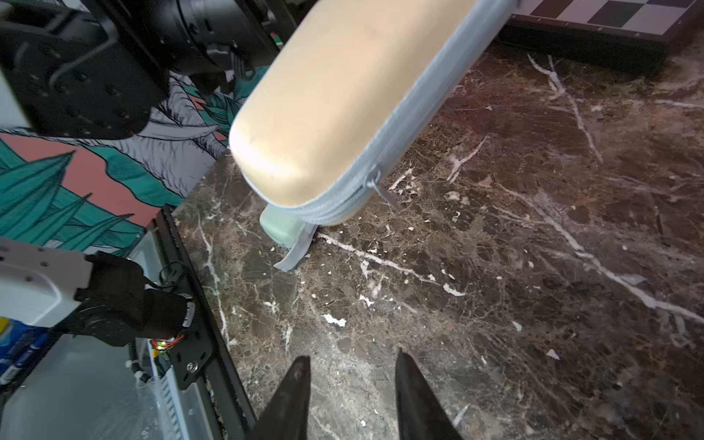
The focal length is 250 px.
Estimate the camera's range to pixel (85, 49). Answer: Roughly 14.0 cm.
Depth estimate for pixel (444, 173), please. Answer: Roughly 30.5 cm.
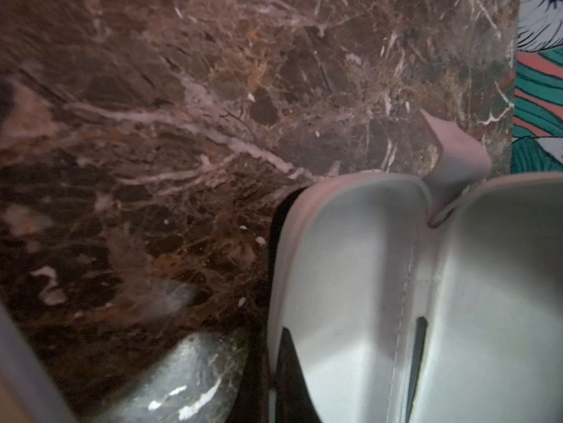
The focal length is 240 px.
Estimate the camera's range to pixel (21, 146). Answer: Roughly 6.5 cm.
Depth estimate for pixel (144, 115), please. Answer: Roughly 8.4 cm.
